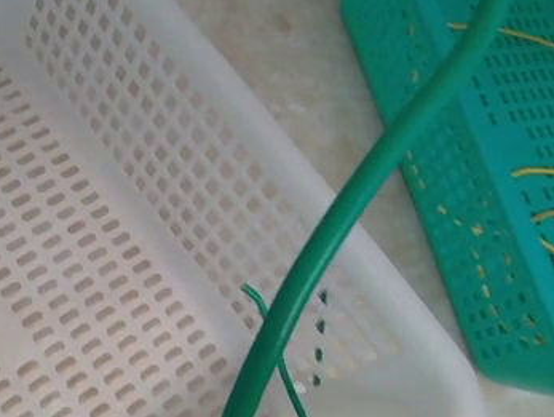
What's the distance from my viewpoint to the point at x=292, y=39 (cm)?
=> That's 43.7 cm.
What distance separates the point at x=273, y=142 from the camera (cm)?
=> Somewhere near 26.9 cm.
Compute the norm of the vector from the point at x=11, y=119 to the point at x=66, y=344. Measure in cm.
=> I get 13.0 cm.
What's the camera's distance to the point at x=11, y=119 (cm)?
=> It's 33.5 cm away.
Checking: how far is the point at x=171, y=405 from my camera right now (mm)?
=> 308 mm or so.
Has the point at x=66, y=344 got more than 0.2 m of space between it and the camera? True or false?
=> true
